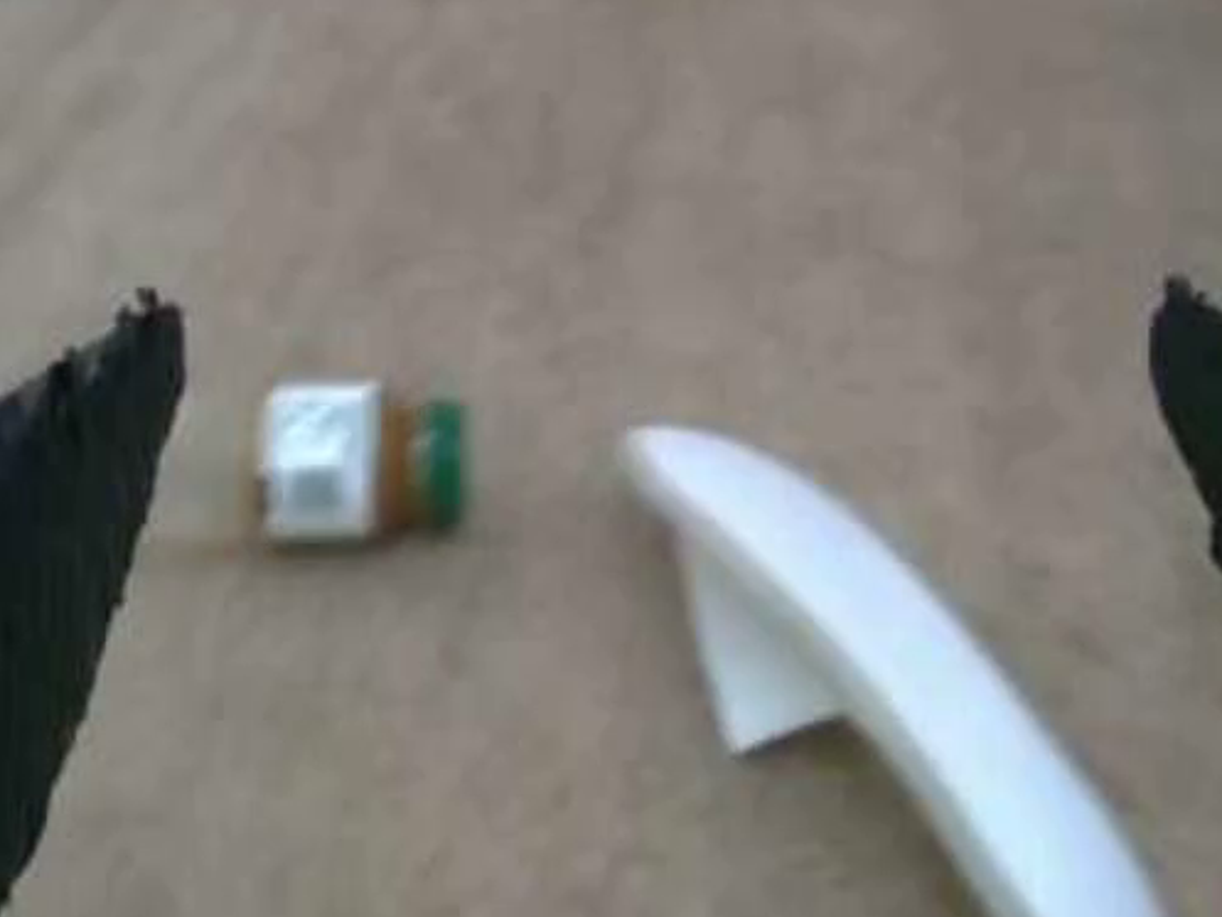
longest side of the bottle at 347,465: 91 millimetres.
